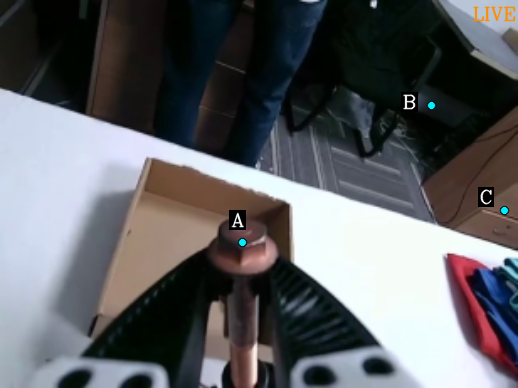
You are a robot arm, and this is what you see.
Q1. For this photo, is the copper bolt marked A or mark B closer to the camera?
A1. The copper bolt marked A

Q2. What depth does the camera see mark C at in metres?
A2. 1.75 metres

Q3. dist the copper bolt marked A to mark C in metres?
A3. 2.01 metres

